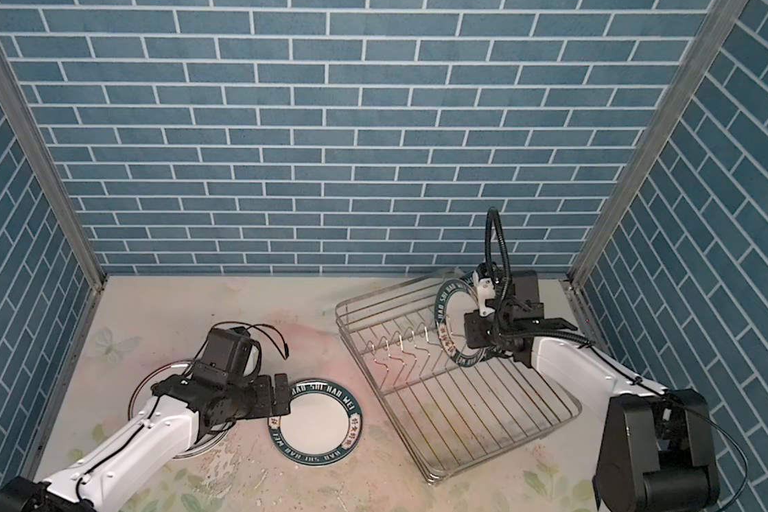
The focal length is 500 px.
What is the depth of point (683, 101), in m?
0.91
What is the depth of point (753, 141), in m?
0.77
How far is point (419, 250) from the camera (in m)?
1.22
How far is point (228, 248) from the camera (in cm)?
121.5
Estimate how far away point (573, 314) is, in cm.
118.7
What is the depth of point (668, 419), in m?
0.54
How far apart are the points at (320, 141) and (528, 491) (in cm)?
76.0
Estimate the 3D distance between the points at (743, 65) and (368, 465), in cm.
89.5
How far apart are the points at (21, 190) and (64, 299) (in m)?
0.26
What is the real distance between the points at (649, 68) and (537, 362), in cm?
61.6
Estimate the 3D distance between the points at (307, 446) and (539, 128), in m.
0.75
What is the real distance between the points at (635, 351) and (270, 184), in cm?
84.4
